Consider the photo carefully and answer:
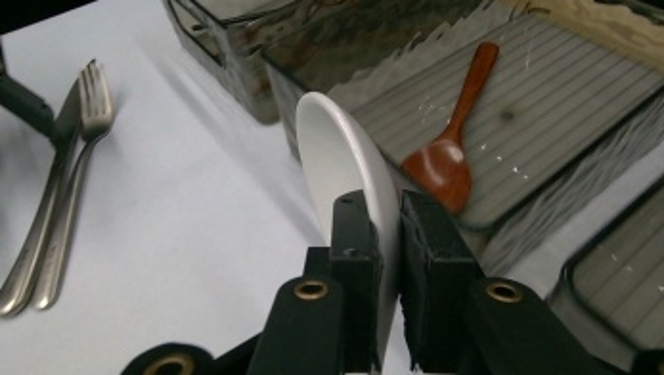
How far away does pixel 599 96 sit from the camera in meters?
0.277

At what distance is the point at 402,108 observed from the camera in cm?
29.3

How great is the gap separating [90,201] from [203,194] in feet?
0.252

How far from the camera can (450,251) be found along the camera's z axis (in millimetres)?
74

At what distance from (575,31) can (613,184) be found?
0.158 metres

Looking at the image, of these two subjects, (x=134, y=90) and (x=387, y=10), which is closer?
(x=387, y=10)

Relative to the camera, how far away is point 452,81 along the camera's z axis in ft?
0.999

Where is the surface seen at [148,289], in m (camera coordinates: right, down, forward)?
(-0.100, 0.056, 0.228)

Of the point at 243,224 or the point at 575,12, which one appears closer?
the point at 243,224

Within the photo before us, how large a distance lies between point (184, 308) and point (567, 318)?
7.00 inches

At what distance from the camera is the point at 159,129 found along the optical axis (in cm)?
31.2

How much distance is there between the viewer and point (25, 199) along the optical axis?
0.926 ft

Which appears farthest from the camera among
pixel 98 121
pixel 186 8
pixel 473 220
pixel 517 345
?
pixel 98 121

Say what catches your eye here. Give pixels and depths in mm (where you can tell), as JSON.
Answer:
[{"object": "white spoon", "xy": [345, 169]}, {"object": "brown spoon", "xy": [448, 144], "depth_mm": 241}]

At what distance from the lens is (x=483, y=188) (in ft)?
0.793

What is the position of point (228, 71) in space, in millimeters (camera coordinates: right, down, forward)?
(-71, -80, 291)

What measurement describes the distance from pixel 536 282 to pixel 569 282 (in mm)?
88

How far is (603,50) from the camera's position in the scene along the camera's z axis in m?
0.307
